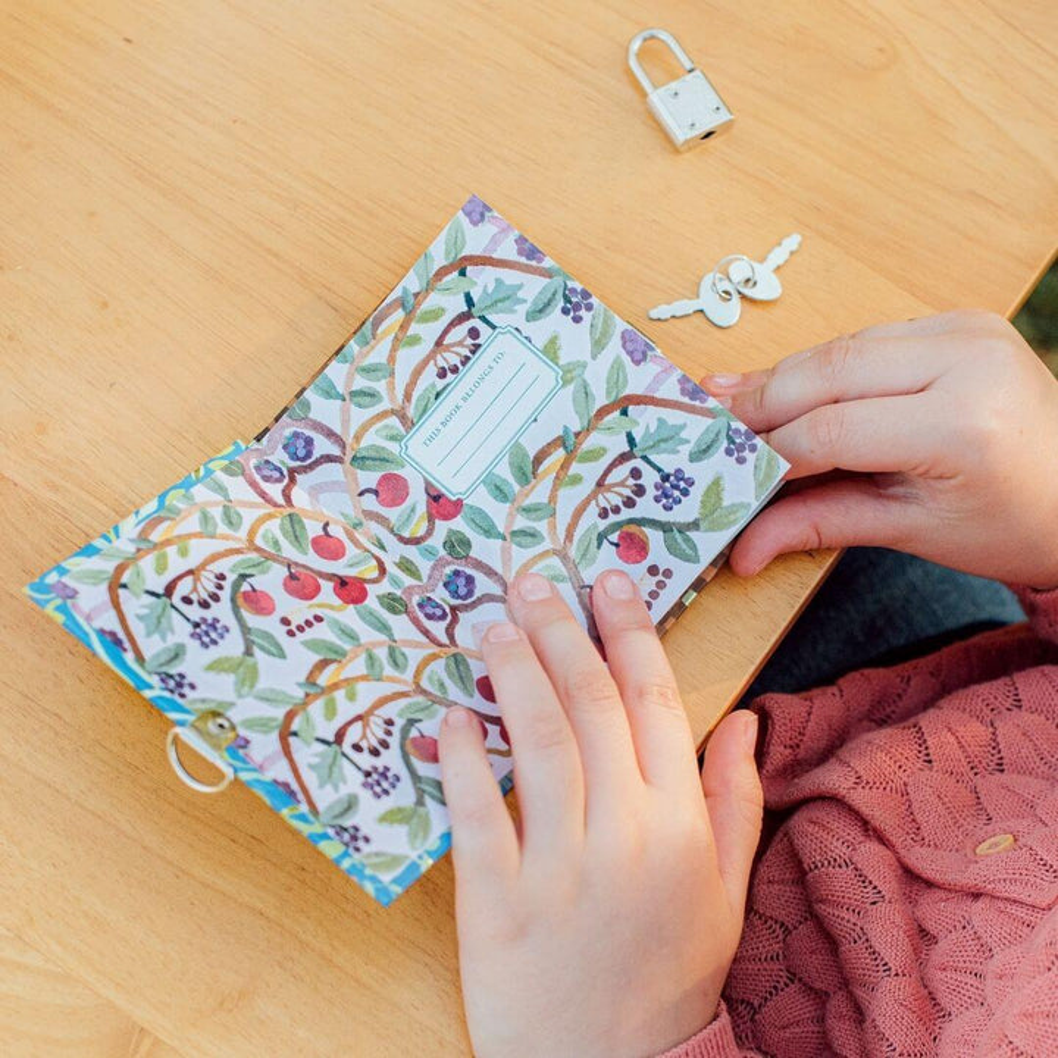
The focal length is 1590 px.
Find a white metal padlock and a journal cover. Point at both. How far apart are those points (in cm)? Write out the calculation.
White metal padlock: at (681, 96), depth ≈ 52.5 cm
Journal cover: at (410, 538), depth ≈ 48.9 cm
Gap across the image ≈ 16.9 cm
Depth gap = 52.5 - 48.9 = 3.6 cm
Straight-line distance = √(gap across the image² + depth gap²) = √(16.9² + 3.6²) = 17.3 cm
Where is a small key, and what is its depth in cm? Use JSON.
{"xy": [707, 301], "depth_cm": 51.9}
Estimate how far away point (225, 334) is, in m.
0.511
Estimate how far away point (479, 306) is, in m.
0.497
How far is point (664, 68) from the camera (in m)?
0.537
